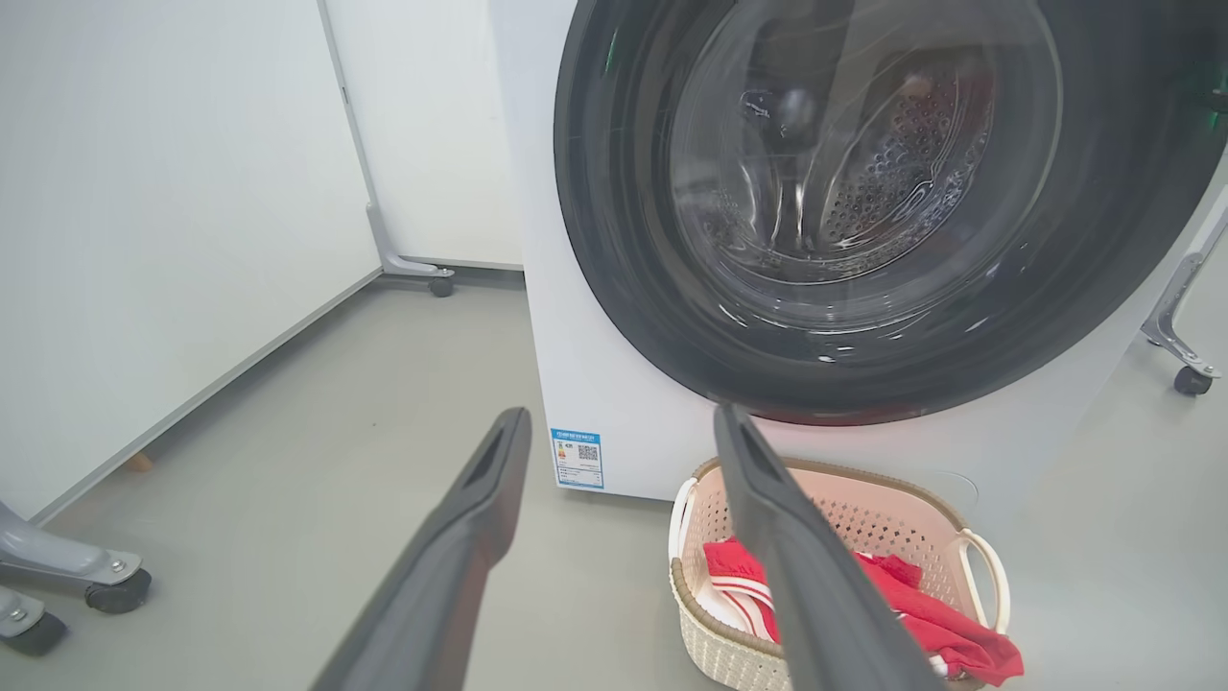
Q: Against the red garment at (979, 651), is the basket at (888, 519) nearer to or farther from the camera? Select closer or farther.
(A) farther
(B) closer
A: (A)
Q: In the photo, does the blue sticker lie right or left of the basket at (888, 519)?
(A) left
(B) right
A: (A)
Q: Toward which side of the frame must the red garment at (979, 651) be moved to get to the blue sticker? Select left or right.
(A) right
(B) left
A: (B)
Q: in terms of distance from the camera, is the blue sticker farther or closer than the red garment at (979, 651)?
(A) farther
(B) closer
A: (A)
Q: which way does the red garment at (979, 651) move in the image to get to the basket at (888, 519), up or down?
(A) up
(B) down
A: (A)
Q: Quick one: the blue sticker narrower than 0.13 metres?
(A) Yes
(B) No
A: (A)
